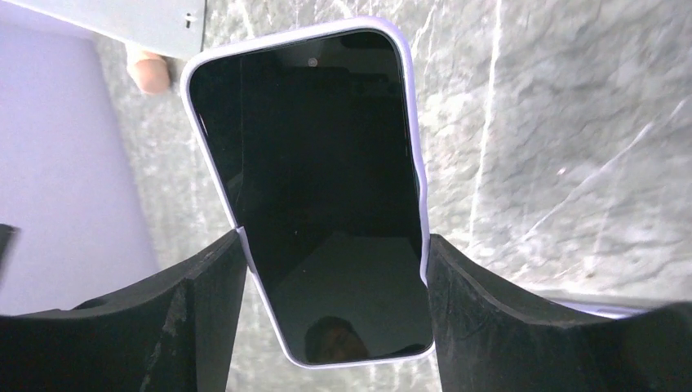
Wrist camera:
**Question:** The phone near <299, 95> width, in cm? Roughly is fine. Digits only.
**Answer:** 7

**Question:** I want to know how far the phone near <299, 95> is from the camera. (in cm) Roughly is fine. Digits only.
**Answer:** 11

